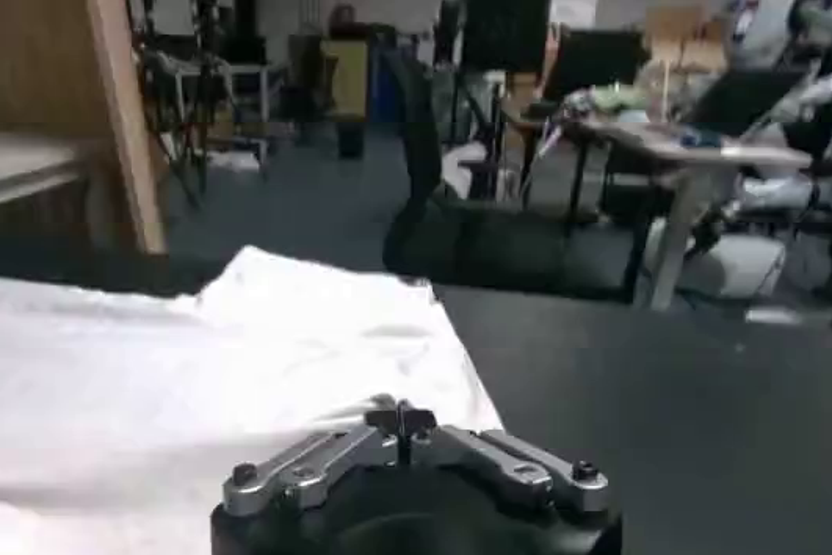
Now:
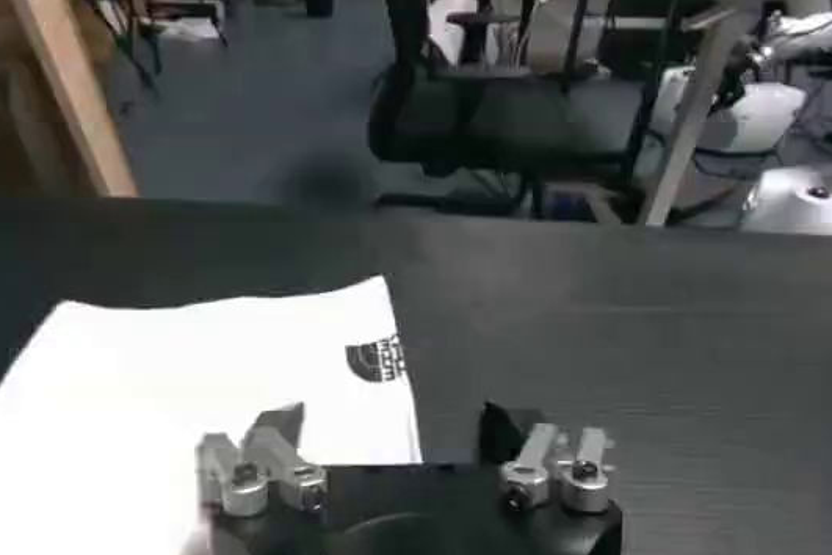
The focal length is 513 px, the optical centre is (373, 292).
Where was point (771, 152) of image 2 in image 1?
[757, 299]
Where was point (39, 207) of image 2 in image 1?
[123, 257]
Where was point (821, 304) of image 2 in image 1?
[688, 352]
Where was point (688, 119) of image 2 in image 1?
[667, 257]
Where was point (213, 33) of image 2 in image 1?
[255, 165]
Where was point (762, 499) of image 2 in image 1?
[607, 446]
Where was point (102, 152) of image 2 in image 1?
[153, 245]
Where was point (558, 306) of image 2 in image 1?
[494, 339]
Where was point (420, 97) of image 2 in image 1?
[430, 224]
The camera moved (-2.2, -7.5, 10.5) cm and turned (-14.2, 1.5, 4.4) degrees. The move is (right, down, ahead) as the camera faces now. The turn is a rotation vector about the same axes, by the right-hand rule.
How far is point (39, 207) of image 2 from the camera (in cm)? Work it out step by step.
In image 1: (123, 257)
Lens distortion: small
With the camera's turn undone = (123, 257) rotated by (14.2, -1.5, -4.4) degrees = (87, 145)
Disparity in y = 145 - 207 = -62 px
Pixels from centre = 145 - 292 = -147 px
Depth = (focal length × move down - pixels from centre × move ahead) / disparity = (513 × (-7.5) - (-147) × 10.5) / (-62) = (-3847.5 - (-1543.5)) / (-62) = -2304 / (-62) = 37.2 cm
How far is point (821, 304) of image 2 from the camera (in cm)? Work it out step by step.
In image 1: (688, 352)
Lens distortion: small
With the camera's turn undone = (688, 352) rotated by (14.2, -1.5, -4.4) degrees = (671, 201)
Disparity in x = 671 - 821 = -150 px
Pixels from centre = 671 - 373 = 298 px
Depth = (focal length × move right - pixels from centre × move ahead) / disparity = (513 × (-2.2) - 298 × 10.5) / (-150) = (-1128.6 - 3129) / (-150) = -4257.6 / (-150) = 28.4 cm
